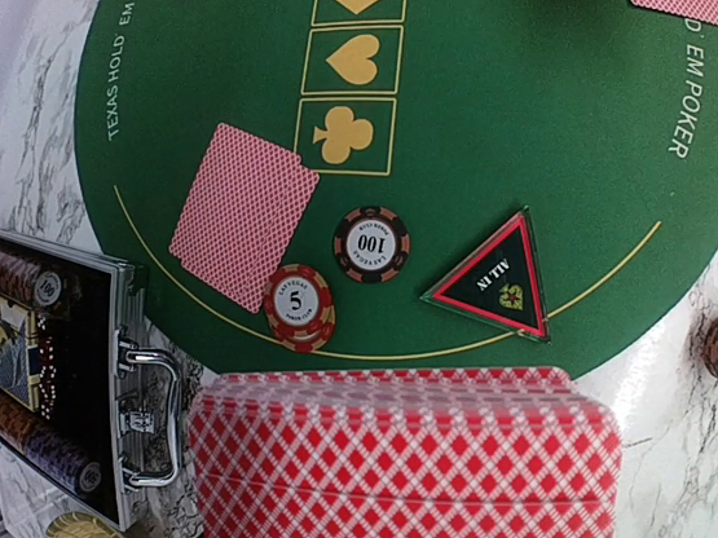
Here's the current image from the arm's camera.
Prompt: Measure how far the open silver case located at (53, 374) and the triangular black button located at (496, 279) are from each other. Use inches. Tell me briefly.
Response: approx 13.2 inches

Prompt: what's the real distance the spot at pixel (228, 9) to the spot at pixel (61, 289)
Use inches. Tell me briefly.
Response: 9.2 inches or so.

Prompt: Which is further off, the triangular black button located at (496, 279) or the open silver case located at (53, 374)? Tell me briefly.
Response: The more distant is the open silver case.

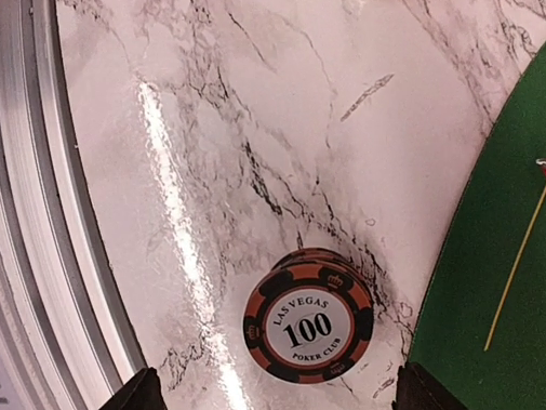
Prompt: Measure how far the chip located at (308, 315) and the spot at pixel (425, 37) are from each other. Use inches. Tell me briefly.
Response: approx 4.6 inches

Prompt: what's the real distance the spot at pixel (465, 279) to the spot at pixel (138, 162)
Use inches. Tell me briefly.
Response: 5.6 inches or so.

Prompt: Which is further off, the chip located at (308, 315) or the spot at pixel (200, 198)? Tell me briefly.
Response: The more distant is the spot at pixel (200, 198).

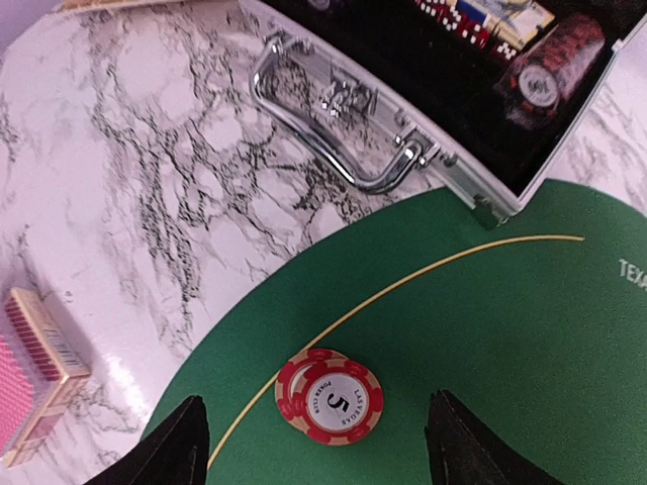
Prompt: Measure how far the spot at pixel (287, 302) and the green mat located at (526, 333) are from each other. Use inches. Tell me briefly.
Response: approx 4.8 inches

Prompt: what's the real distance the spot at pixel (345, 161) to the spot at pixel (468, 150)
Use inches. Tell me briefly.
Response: 2.4 inches or so.

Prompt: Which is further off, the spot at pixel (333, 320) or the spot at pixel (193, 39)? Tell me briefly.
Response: The more distant is the spot at pixel (193, 39).

